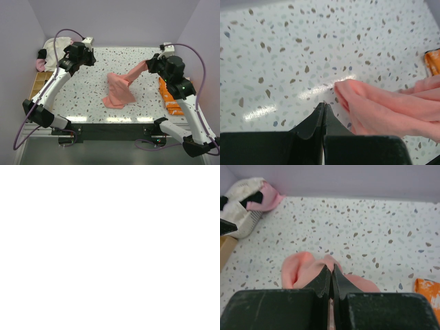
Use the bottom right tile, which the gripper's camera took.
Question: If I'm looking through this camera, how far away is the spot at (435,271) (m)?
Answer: Looks like 0.453 metres.

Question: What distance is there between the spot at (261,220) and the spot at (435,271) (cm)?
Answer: Straight line: 81.6 centimetres.

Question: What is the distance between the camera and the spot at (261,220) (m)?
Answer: 0.726 metres from the camera.

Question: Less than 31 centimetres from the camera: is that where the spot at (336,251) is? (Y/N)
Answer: N

